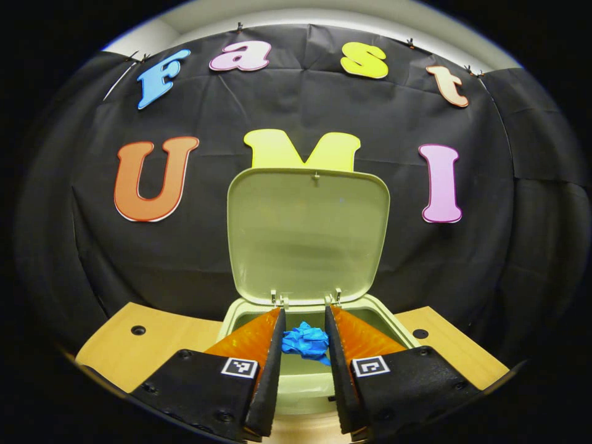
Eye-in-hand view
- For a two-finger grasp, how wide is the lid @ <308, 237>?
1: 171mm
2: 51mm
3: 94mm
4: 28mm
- 1
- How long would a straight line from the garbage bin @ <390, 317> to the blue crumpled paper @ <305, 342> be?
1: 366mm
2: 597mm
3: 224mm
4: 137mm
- 4
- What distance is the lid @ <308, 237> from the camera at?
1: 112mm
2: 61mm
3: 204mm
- 3
